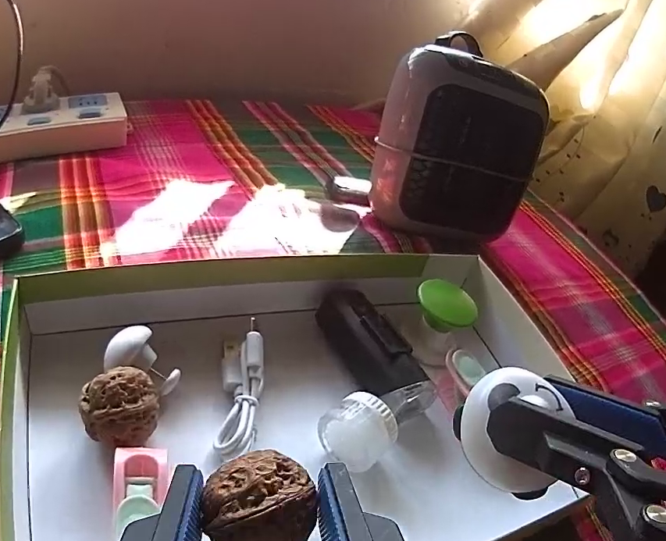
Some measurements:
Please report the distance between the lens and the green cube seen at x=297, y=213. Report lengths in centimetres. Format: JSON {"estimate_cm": null}
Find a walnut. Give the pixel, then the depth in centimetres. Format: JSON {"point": [256, 515], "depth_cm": 9.5}
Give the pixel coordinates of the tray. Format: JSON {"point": [446, 265]}
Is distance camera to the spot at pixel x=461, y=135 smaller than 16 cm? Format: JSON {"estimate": false}
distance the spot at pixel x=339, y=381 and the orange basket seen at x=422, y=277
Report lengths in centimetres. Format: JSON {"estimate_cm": null}
